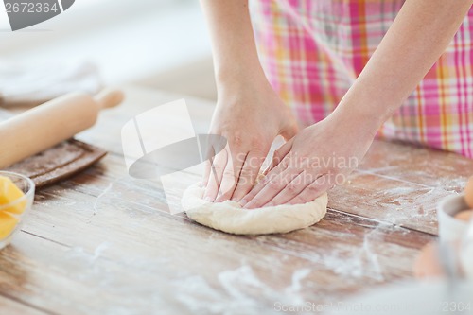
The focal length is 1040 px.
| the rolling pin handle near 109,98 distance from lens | 5.1 ft |
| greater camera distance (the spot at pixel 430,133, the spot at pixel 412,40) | the spot at pixel 430,133 |
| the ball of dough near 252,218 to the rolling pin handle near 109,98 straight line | 1.4 ft |
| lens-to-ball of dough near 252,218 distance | 4.0 ft |
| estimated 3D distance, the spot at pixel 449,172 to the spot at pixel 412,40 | 0.7 ft |
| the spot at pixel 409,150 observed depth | 4.9 ft |
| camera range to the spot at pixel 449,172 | 4.5 ft |
